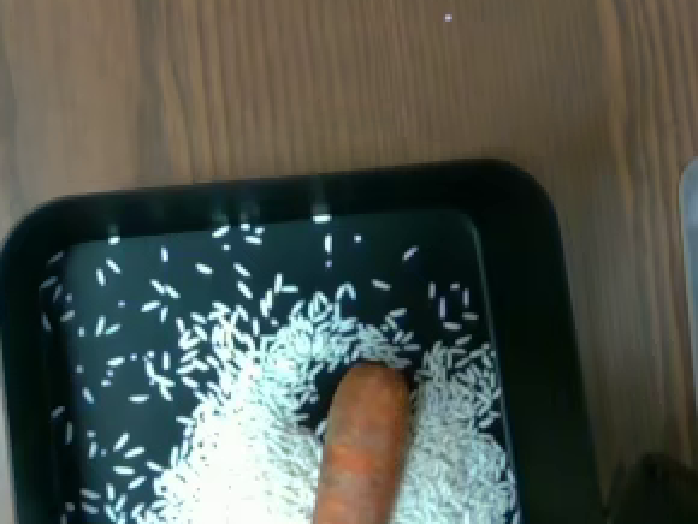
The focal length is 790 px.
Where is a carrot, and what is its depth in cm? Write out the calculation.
Location: (371, 402)
Edge pixels: (315, 506), (389, 518)
Apparent size = √((389 - 315)² + (518 - 506)²) = 75 px
Physical size ≈ 2.6 cm
Depth = focal length · physical size / apparent size = 790 · 2.6 / 75 = 27.4 cm
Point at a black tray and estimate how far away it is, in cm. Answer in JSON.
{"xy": [472, 203], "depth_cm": 29.5}
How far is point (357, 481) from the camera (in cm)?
25.7
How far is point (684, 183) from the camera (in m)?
0.324
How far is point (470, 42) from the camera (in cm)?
31.7
